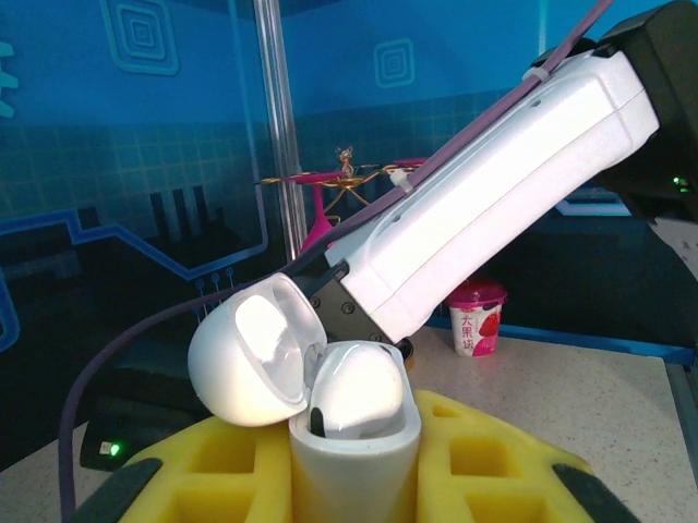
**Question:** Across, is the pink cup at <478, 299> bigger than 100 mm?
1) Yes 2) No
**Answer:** 2

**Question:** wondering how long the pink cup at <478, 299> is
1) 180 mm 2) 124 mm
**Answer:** 2

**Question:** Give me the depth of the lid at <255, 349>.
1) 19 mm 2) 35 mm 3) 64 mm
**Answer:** 3

